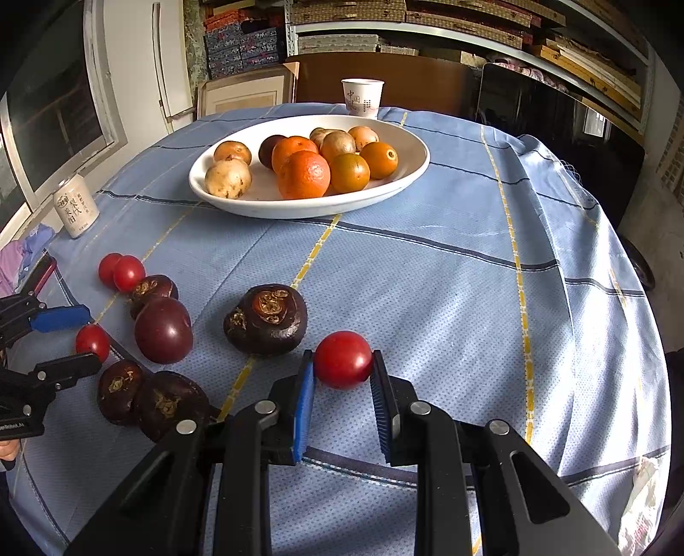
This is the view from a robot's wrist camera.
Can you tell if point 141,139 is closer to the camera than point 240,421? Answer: Nope
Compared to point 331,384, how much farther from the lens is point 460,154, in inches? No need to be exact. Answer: 8
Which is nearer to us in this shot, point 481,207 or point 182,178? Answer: point 481,207
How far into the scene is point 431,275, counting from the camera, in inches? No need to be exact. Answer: 7
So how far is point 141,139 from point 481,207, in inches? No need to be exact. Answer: 62
